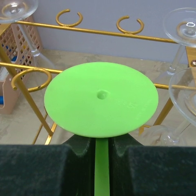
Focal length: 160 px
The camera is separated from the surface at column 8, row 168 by 3.3 cm.
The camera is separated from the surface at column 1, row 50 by 20.0 cm.
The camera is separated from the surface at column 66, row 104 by 9.9 cm.
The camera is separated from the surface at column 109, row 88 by 11.1 cm.
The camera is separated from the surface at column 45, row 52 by 66.7 cm.
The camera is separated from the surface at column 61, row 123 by 8.9 cm.
